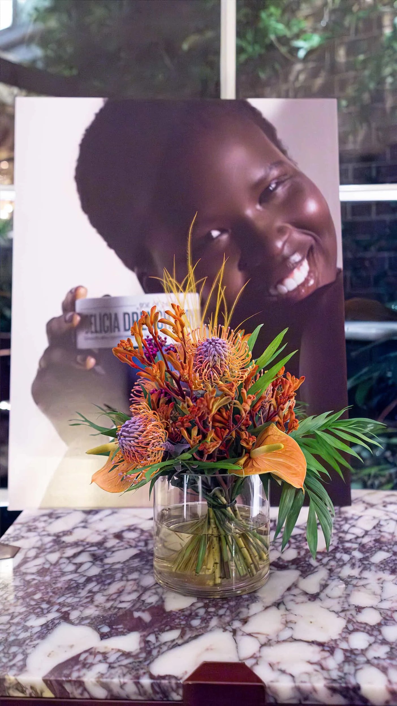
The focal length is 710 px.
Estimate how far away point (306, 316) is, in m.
1.430
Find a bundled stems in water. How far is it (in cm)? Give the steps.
Location: (222, 540)
Edges: (215, 584), (236, 481)
Size in the image = √((236 - 215)² + (584 - 481)²) = 105 px
Physical size ≈ 15.7 cm
Depth = focal length · physical size / size in the image = 710 · 15.7 / 105 = 106.2 cm
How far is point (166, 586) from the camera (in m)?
1.090
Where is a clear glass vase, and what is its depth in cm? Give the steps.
Location: (210, 534)
Edges: (203, 476), (219, 596)
Size in the image = √((219 - 203)² + (596 - 476)²) = 121 px
Physical size ≈ 18.2 cm
Depth = focal length · physical size / size in the image = 710 · 18.2 / 121 = 106.8 cm
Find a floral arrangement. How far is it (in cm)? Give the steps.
Location: (223, 436)
Edges: (132, 327), (327, 548)
Size in the image = √((327 - 132)² + (548 - 327)²) = 295 px
Physical size ≈ 42.7 cm
Depth = focal length · physical size / size in the image = 710 · 42.7 / 295 = 102.8 cm
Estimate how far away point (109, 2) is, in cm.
151.8
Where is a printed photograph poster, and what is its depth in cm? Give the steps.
Location: (142, 230)
Edges: (9, 490), (306, 100)
Size in the image = √((306 - 9)² + (490 - 100)²) = 490 px
Physical size ≈ 99.6 cm
Depth = focal length · physical size / size in the image = 710 · 99.6 / 490 = 144.3 cm
